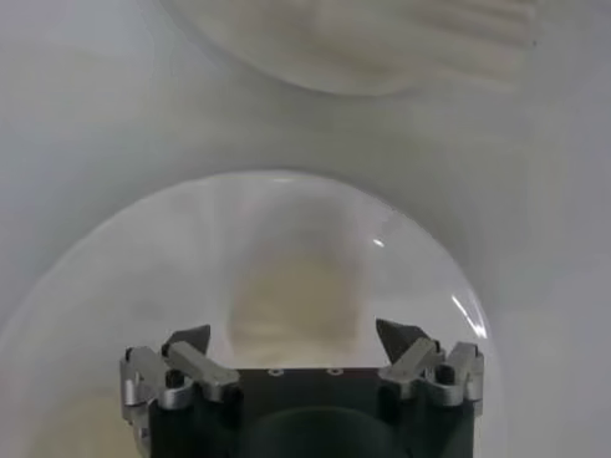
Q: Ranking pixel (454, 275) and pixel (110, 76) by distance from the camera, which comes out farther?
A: pixel (454, 275)
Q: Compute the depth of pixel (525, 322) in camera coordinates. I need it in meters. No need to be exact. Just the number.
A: 0.31
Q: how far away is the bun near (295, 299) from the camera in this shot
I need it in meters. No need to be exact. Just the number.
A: 0.25
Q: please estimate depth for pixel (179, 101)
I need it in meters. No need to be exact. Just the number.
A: 0.24
